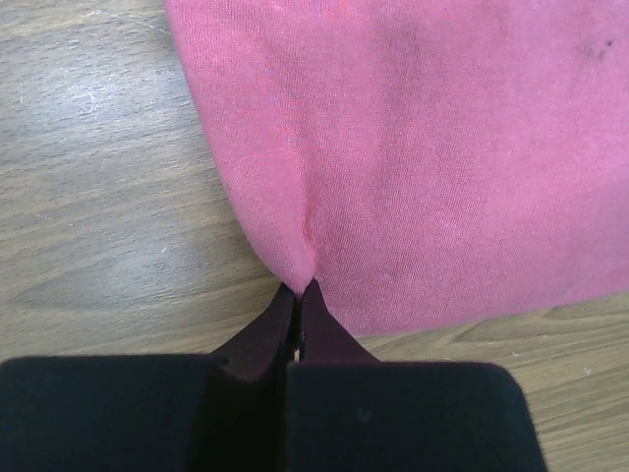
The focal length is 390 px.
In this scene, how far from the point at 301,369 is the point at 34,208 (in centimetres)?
13.6

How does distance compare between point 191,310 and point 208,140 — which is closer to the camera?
point 208,140

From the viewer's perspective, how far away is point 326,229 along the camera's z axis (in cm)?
14.3

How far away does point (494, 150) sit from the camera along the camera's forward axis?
14.1cm

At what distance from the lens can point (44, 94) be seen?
11.8cm

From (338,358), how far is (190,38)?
10.0 cm

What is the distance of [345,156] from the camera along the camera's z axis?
135mm

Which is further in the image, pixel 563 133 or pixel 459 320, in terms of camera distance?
pixel 459 320

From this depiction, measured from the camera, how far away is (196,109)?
126 millimetres

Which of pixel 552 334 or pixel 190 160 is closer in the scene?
pixel 190 160

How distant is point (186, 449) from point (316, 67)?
0.389ft

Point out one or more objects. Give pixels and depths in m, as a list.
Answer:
- cloth (413, 147): 0.137 m

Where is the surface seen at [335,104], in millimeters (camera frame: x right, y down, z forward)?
(6, -46, 129)

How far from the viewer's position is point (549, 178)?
0.148 m

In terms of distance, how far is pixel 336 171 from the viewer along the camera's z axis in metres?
0.136

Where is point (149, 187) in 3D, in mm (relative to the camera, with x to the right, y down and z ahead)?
(-58, -19, 132)

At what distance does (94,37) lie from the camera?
0.115m

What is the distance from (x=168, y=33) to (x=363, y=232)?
91mm
